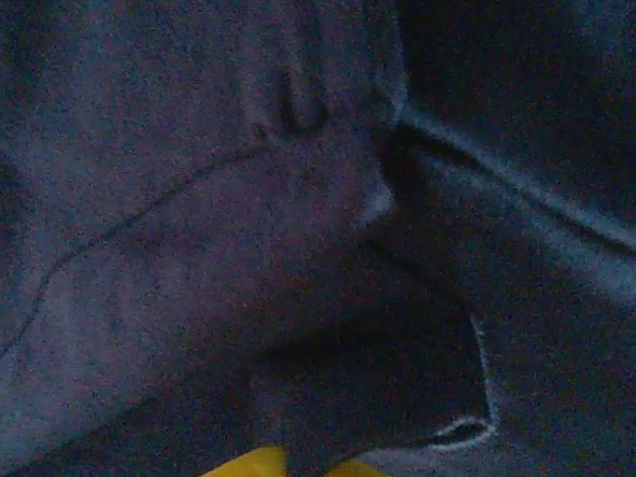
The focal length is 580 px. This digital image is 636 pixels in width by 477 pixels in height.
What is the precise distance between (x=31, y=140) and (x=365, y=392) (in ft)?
0.27

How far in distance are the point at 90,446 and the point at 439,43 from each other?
131 mm

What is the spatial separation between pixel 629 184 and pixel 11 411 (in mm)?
150

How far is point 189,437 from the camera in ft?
0.40

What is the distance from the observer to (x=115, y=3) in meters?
0.09

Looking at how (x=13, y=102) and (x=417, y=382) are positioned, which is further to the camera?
(x=13, y=102)

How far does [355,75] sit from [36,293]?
100mm

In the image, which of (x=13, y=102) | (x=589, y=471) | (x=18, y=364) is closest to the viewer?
(x=589, y=471)

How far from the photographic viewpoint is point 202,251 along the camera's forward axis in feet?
0.32

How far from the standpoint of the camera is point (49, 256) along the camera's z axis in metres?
0.13

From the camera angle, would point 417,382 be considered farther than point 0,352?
No

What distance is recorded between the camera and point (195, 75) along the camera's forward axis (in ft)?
0.29

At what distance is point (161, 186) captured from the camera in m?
0.10

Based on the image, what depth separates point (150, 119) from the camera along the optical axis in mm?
97

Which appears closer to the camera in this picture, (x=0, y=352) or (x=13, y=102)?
(x=13, y=102)

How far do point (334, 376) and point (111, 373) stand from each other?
55 millimetres

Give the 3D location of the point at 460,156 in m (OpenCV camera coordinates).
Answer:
(0.017, -0.010, 0.073)

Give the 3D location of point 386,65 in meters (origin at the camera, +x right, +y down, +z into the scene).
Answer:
(0.008, -0.021, 0.072)

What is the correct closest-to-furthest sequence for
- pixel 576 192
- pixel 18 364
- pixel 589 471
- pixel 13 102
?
pixel 576 192, pixel 589 471, pixel 13 102, pixel 18 364

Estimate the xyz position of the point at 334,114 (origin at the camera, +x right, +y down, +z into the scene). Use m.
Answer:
(0.002, -0.016, 0.078)

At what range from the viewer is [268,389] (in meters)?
0.10

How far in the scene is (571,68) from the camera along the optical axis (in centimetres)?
6.3
